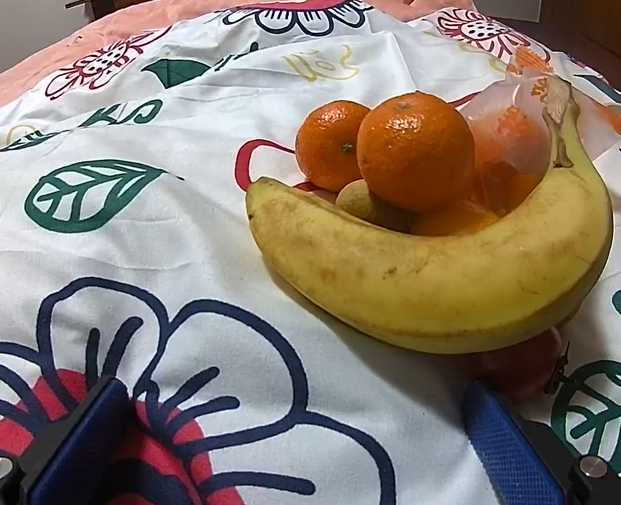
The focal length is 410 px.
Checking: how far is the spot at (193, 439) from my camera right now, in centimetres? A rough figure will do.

Maybe 9 cm.

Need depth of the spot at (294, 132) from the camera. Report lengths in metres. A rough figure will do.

Approximately 0.21 m.

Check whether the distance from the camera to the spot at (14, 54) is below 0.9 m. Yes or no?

No.

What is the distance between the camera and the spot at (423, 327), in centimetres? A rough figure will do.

I'd estimate 10 cm.

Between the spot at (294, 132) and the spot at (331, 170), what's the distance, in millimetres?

About 58 mm.

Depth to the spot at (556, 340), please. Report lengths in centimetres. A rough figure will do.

The depth is 10 cm.

